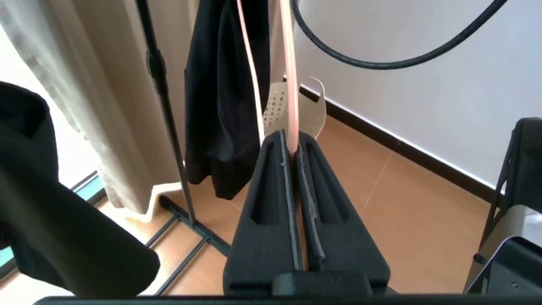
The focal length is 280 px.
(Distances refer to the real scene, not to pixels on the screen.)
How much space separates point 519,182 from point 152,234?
45.28 inches

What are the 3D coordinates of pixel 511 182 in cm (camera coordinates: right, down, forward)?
(32.2, 3.9, 36.0)

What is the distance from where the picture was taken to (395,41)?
3.964 feet

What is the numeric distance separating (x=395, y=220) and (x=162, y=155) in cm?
106.2

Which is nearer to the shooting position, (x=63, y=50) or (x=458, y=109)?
(x=63, y=50)

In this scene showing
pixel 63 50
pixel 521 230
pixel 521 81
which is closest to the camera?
pixel 521 230

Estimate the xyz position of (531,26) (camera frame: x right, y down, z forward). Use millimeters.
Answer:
(887, -426, 919)

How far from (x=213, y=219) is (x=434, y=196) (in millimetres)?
1076

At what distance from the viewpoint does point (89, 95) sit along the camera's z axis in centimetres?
67.2

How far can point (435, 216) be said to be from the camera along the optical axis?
4.253ft

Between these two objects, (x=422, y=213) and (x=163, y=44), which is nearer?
(x=163, y=44)

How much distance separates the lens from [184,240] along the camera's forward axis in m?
1.121

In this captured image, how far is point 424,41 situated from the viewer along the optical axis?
113.7cm

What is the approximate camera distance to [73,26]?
588 mm

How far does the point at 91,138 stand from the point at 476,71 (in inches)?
54.83

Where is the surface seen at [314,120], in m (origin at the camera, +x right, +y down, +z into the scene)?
(0.234, -0.163, 1.380)

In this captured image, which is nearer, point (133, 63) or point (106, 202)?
point (133, 63)

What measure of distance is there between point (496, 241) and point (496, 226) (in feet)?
0.090

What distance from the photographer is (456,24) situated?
1034 millimetres

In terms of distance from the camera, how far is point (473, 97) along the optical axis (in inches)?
45.13

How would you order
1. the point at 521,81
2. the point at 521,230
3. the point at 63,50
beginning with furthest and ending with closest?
the point at 521,81, the point at 63,50, the point at 521,230

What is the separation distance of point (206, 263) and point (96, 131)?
625 mm

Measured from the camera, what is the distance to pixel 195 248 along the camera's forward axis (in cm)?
109.6
